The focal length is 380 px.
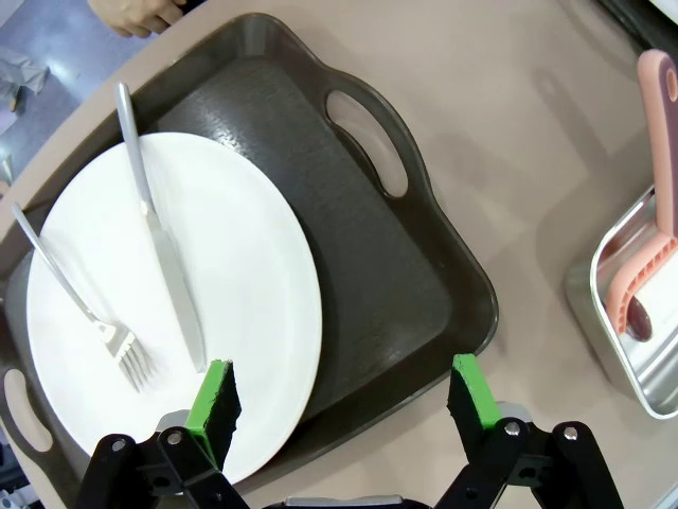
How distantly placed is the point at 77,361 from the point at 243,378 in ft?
0.483

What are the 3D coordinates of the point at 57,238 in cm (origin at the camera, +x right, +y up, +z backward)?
(-22.6, 1.8, -25.2)

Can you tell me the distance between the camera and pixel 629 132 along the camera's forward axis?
230mm

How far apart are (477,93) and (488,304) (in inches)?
5.95

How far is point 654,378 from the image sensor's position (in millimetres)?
203

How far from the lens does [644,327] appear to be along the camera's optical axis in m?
0.180

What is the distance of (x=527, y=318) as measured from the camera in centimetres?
22.9

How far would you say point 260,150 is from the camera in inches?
10.23

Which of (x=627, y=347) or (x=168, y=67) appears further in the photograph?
(x=168, y=67)

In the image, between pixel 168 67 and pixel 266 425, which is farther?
pixel 168 67

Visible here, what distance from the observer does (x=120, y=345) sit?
243mm

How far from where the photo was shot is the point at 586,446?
0.259ft

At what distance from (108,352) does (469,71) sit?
1.111 feet

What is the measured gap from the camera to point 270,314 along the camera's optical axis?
0.227 m

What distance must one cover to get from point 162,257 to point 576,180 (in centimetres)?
29.2

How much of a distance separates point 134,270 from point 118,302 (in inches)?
1.09

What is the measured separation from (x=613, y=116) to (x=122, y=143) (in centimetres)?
38.0

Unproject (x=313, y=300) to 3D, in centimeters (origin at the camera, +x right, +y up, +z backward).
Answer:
(-1.5, -2.3, -22.0)

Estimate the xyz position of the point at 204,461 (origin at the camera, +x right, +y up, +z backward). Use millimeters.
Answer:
(-33, -51, -84)

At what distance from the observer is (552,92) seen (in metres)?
0.241

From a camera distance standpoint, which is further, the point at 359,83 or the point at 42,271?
the point at 42,271
